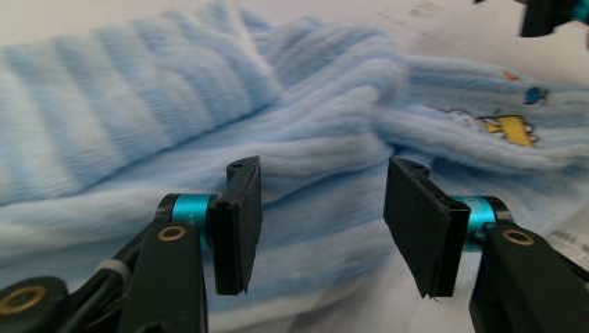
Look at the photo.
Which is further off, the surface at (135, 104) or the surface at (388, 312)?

the surface at (135, 104)

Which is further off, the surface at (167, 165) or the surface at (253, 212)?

the surface at (167, 165)

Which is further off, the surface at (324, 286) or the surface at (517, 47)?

the surface at (517, 47)

